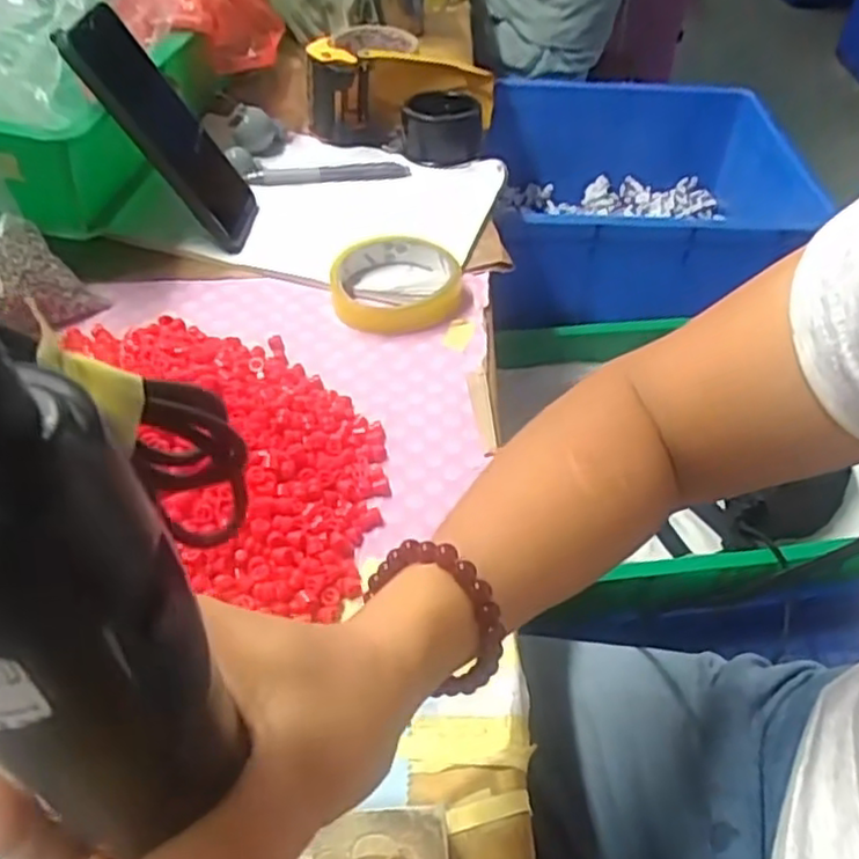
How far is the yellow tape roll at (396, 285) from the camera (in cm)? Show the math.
Edge pixels: (329, 285), (463, 285)
Actual span: about 9.8 cm
Span in pixels = 463 - 329 = 134 px
Focal length: about 770 px
Depth = focal length * actual span / span in pixels = 770 * 9.8 / 134 = 56.3 cm
